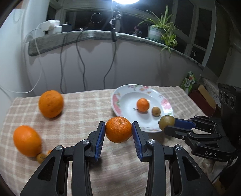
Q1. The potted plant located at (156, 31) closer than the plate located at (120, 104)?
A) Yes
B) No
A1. B) No

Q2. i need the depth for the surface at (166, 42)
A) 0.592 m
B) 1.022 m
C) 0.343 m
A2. C) 0.343 m

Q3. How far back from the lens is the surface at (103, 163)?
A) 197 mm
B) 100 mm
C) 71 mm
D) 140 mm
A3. D) 140 mm

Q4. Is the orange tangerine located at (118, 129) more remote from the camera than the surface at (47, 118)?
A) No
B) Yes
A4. A) No

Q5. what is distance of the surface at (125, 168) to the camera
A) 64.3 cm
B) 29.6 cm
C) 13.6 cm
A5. C) 13.6 cm

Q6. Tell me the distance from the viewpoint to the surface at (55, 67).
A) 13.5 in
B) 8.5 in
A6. A) 13.5 in

